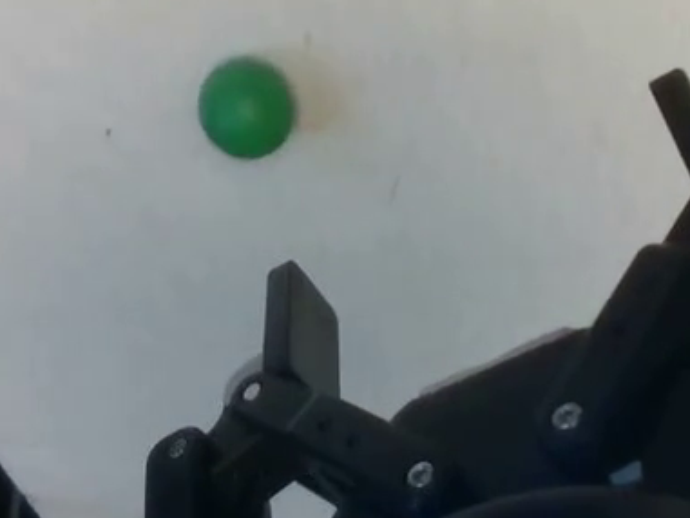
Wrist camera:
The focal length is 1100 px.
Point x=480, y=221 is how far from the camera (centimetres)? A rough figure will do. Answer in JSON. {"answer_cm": 54}
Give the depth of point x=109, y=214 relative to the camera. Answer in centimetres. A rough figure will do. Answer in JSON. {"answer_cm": 57}
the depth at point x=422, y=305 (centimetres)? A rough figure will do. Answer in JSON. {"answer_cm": 58}
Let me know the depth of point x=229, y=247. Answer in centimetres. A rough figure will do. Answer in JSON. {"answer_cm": 57}
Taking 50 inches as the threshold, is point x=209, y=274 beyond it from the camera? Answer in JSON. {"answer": false}
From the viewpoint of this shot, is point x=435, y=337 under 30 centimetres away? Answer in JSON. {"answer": false}
